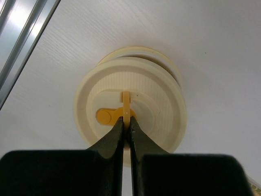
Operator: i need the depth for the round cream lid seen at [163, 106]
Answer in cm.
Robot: 15.3 centimetres
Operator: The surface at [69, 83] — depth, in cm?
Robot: 23.5 centimetres
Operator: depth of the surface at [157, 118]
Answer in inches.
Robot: 6.1 inches
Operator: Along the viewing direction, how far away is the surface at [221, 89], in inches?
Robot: 9.2 inches
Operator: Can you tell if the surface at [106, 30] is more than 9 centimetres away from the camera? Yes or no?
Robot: yes
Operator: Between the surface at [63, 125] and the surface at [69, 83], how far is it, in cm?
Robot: 7.6 centimetres
